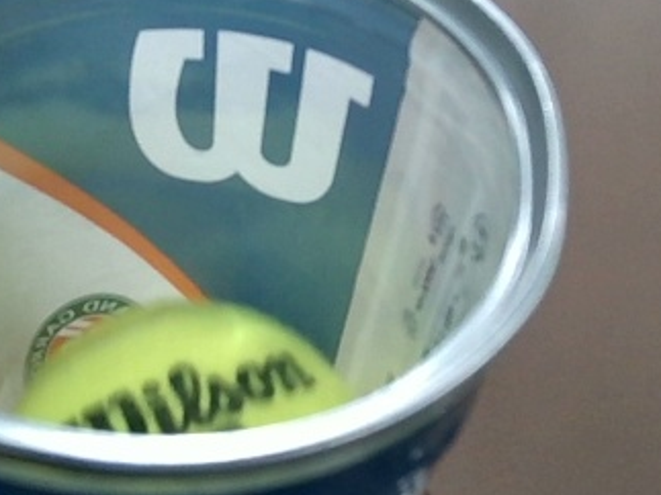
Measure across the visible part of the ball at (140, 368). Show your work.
Actual span ≈ 5.7 cm
Endpoints: (34, 374), (328, 360)
Span in the image = √((328 − 34)² + (374 − 360)²) = 294 px
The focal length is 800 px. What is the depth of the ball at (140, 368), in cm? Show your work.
Depth = focal length × actual span / span in the image = 800 × 5.7 / 294 = 15.5 cm
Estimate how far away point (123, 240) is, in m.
0.158
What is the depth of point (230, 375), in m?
0.151
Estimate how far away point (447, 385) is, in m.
0.076
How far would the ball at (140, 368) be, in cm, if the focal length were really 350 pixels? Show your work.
Depth = focal length × actual span / span in the image = 350 × 5.7 / 294 = 6.8 cm
